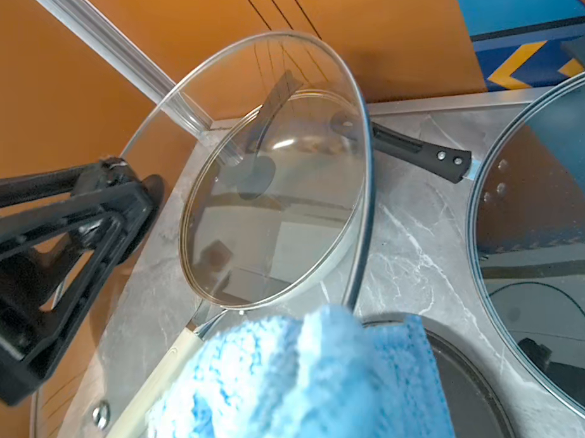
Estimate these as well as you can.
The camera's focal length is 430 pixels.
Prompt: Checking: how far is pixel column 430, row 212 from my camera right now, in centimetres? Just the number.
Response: 52.2

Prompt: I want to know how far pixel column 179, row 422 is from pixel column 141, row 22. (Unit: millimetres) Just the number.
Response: 772

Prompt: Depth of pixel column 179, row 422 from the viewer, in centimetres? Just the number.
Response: 8.9

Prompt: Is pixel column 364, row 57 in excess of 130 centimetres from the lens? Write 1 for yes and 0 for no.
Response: 0

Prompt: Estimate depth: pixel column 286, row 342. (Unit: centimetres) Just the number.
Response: 7.9

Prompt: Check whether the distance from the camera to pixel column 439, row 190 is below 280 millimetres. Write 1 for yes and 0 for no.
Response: 0

